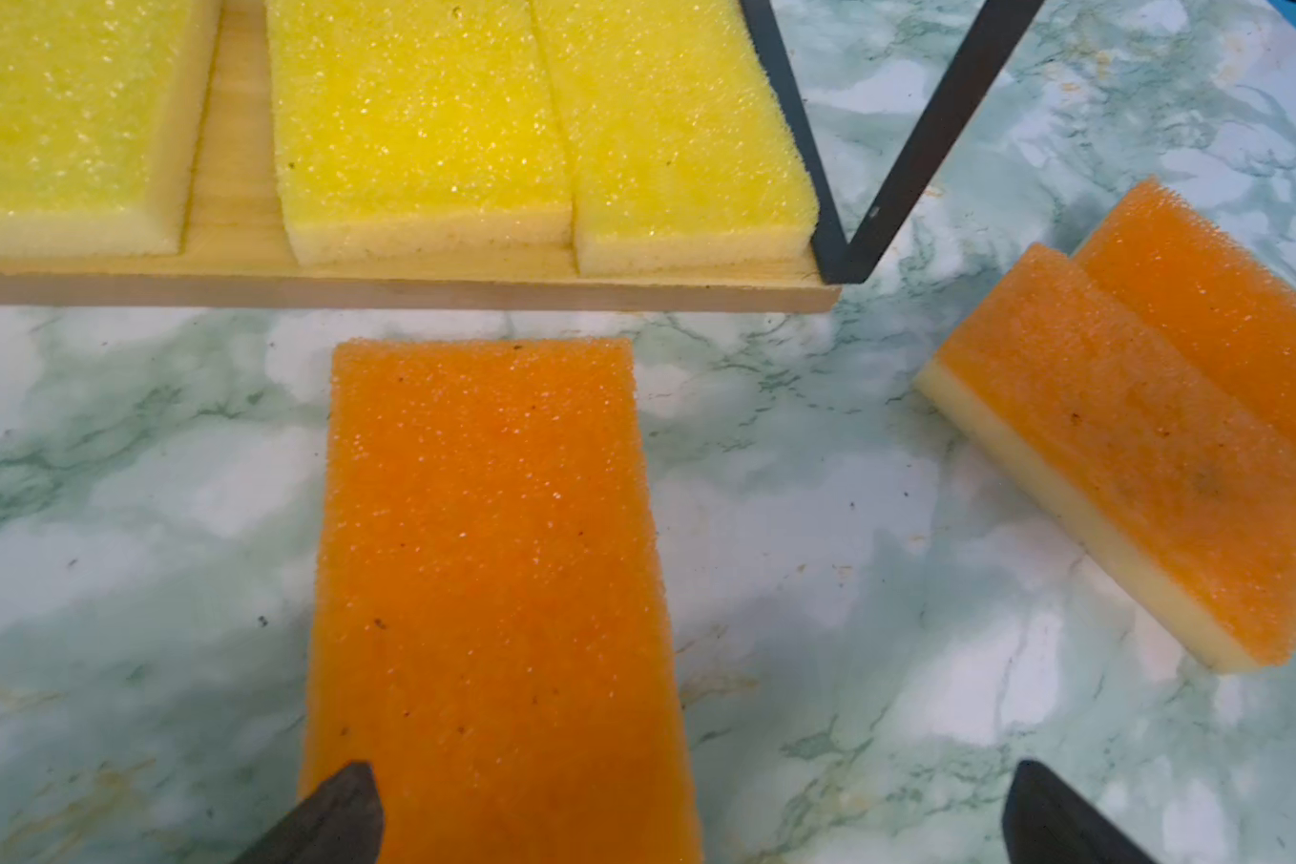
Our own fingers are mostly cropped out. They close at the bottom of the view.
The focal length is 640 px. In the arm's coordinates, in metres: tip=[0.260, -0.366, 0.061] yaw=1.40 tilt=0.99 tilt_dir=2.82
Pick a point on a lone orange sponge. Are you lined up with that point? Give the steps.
Lone orange sponge: pixel (494, 640)
Spot straight below the gripper: (646, 802)
Offset right in the picture ≈ -0.031 m
Offset up in the picture ≈ 0.027 m
Picture right, in the arm's axes = (cos(yaw), sin(yaw)) = (cos(1.40), sin(1.40)) = (0.170, 0.985)
Picture up, in the arm's axes = (-sin(yaw), cos(yaw)) = (-0.985, 0.170)
Move = offset right × picture right + offset up × picture up = -0.031 × (0.170, 0.985) + 0.027 × (-0.985, 0.170) = (-0.032, -0.026) m
Goal = tip + move = (0.260, -0.366) + (-0.032, -0.026) = (0.228, -0.392) m
Length of the move = √((-0.032)² + (-0.026)²) = 0.041 m
Lined up (within 0.02 m)? 0.041 ≥ 0.02, so no
